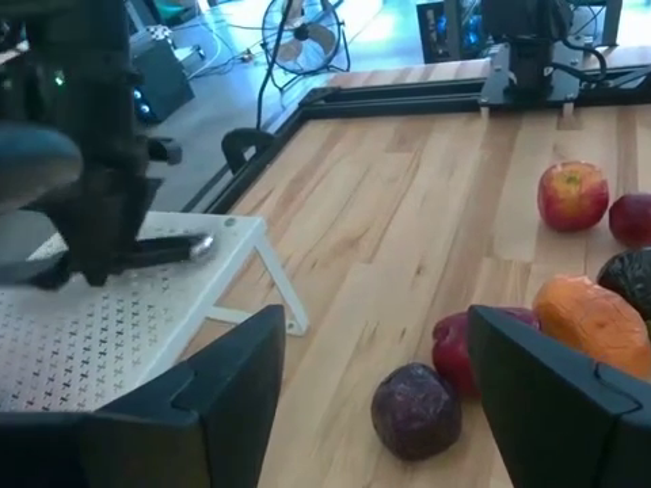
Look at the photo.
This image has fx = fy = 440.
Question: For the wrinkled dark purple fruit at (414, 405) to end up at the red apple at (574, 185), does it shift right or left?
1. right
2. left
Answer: 1.

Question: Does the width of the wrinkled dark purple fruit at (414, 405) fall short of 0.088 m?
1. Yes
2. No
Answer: 1.

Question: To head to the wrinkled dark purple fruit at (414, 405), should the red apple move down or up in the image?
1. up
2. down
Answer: 2.

